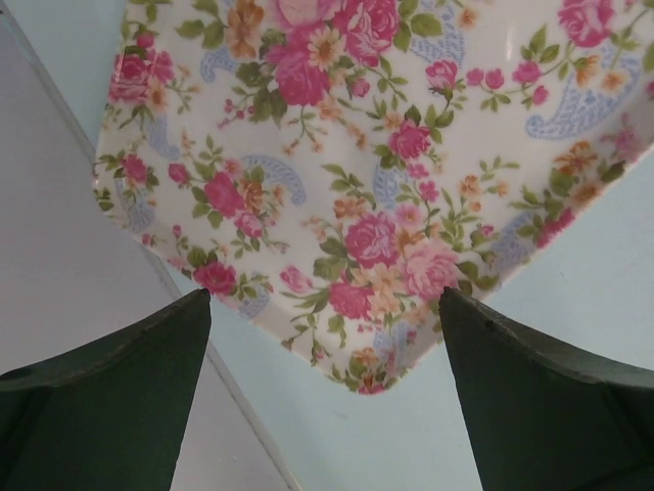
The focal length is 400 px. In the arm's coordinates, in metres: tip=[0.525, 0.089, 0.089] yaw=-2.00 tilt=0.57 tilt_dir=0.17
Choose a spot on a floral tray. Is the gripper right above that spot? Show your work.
Floral tray: at (334, 161)
Going straight down, the gripper lands at: (370, 234)
Offset right in the image: about -0.018 m
Offset up in the image: about 0.037 m
Image right, in the arm's axes = (cos(yaw), sin(yaw)) = (cos(-2.00), sin(-2.00)) = (-0.416, -0.909)
Image up, in the arm's axes = (-sin(yaw), cos(yaw)) = (0.909, -0.416)
Move = offset right * image right + offset up * image up = -0.018 * (-0.416, -0.909) + 0.037 * (0.909, -0.416) = (0.041, 0.001) m
Target = tip + move = (0.525, 0.089) + (0.041, 0.001) = (0.566, 0.090) m
Length of the move = sqrt(0.041^2 + 0.001^2) = 0.041 m
Lined up (within 0.02 m)? 0.041 >= 0.02, so no
